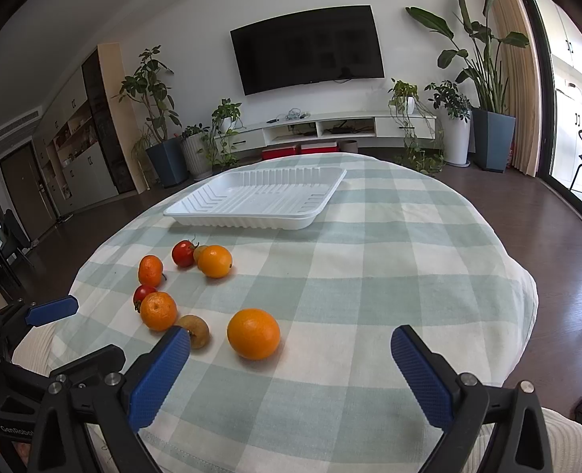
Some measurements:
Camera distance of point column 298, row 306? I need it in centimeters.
20 centimeters
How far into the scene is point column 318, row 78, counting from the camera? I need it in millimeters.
1911 millimeters
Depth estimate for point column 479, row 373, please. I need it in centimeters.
11 centimeters
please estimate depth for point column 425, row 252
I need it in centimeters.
23 centimeters
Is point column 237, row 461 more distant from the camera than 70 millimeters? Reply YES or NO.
YES
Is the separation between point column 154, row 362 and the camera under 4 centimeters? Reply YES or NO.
NO
